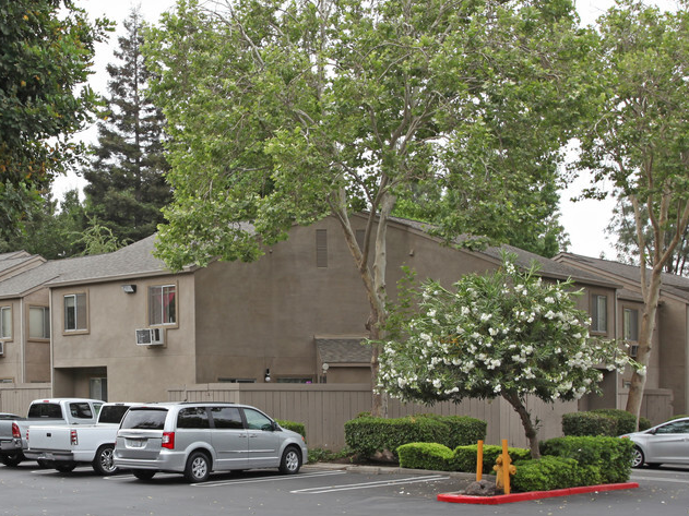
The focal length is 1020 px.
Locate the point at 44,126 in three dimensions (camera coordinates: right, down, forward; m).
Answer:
(-3.64, -1.61, 12.19)

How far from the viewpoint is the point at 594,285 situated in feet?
129

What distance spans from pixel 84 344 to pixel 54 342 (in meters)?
1.75

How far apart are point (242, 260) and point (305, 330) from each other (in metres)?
6.73

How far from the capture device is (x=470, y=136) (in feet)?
83.5

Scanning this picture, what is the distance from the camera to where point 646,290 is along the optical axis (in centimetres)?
3467

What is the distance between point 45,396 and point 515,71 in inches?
824

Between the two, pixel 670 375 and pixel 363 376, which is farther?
pixel 670 375

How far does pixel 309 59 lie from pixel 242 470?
1095 centimetres

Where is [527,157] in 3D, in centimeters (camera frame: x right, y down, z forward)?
(468, -257, 2732)

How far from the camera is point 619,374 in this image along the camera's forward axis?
3822 centimetres

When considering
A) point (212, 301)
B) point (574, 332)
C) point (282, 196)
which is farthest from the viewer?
point (212, 301)

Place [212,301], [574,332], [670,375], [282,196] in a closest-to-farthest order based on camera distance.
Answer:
1. [574,332]
2. [282,196]
3. [212,301]
4. [670,375]

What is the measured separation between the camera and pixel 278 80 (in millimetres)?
25619

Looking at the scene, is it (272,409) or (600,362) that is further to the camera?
(272,409)

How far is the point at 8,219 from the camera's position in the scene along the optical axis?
12.2m

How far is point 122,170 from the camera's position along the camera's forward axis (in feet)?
226

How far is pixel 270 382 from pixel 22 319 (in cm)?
1198

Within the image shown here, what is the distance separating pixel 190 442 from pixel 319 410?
899cm

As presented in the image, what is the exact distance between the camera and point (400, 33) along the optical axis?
26.2 metres

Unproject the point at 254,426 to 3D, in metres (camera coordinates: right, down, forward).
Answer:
(-2.06, 3.89, 23.37)

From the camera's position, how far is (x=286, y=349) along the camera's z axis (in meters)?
33.9

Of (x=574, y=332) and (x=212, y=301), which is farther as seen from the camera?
(x=212, y=301)
